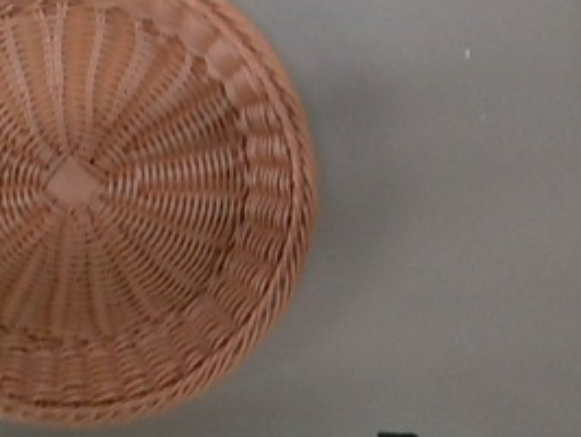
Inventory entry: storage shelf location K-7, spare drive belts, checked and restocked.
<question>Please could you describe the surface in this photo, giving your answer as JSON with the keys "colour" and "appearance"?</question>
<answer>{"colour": "grey", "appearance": "plain and mostly smooth, with a few tiny pale specks"}</answer>
<question>Depth reading at the basket at (64, 180)?</question>
<answer>The basket at (64, 180) has a depth from the camera of 520 millimeters.</answer>
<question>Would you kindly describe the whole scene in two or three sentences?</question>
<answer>A round woven basket in a brownish-orange colour fills much of the left side of the view, and it looks empty. The rest of the view is mostly a plain grey surface with a couple of tiny pale specks. A small dark shape is just visible at the bottom edge.</answer>
<question>What's the distance between the basket at (64, 180) and point (461, 162)?</question>
<answer>The distance of the basket at (64, 180) from point (461, 162) is about 257 millimeters.</answer>
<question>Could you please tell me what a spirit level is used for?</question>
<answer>A spirit level is used to check whether a surface is perfectly horizontal or vertical.</answer>
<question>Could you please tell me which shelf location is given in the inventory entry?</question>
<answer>The shelf location given is K-7.</answer>
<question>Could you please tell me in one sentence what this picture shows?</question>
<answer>The picture shows a round, brownish-orange woven basket, partly cut off by the left edge, on a plain grey surface.</answer>
<question>What distance is point (413, 18) from the camera at?</question>
<answer>The camera is separated from point (413, 18) by 534 millimeters.</answer>
